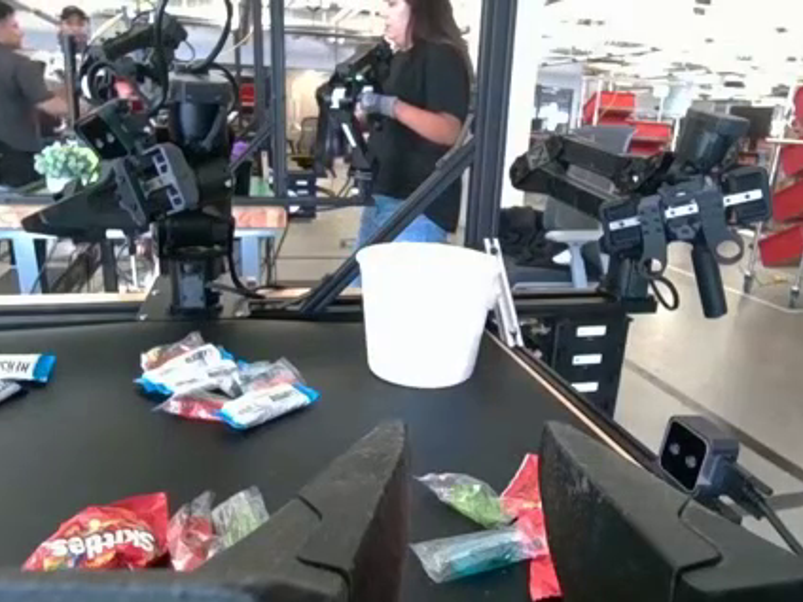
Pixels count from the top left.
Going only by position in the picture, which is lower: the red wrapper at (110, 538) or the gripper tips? The red wrapper at (110, 538)
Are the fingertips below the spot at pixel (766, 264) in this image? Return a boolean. True
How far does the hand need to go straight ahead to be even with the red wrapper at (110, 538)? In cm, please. 19.4 centimeters
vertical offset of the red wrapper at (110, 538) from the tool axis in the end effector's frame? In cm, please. Down: 16.8 centimeters
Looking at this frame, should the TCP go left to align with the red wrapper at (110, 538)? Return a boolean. True
